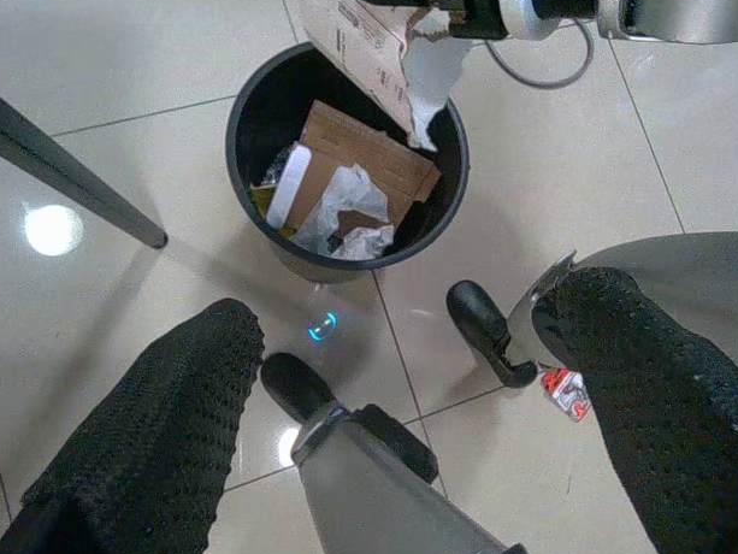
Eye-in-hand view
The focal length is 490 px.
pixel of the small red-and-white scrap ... x=565, y=393
